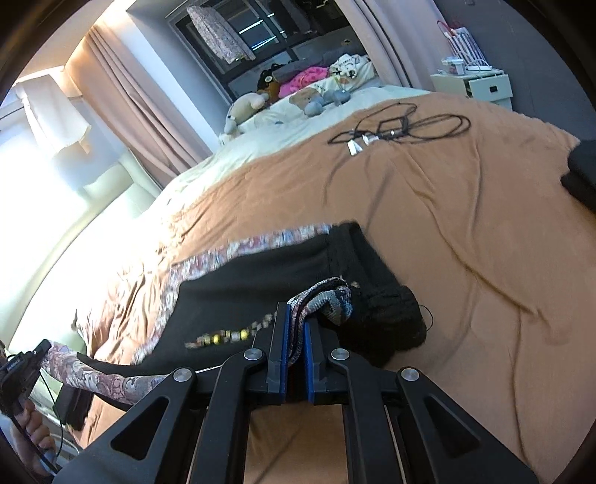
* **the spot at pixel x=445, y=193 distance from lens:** 25.1 cm.
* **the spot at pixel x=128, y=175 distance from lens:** 116.0 cm.
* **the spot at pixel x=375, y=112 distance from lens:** 57.1 cm.
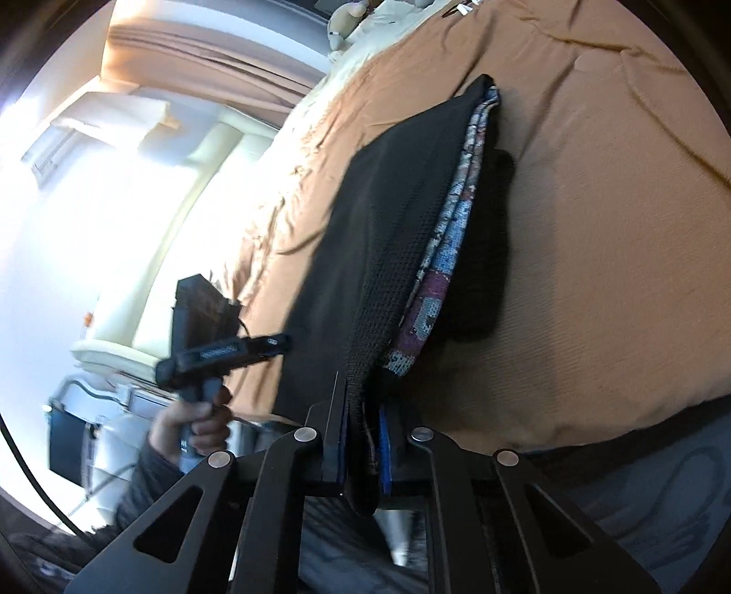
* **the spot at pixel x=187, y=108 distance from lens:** 106.5 cm.
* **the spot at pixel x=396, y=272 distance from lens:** 11.7 cm.
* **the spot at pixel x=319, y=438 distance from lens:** 7.5 cm.
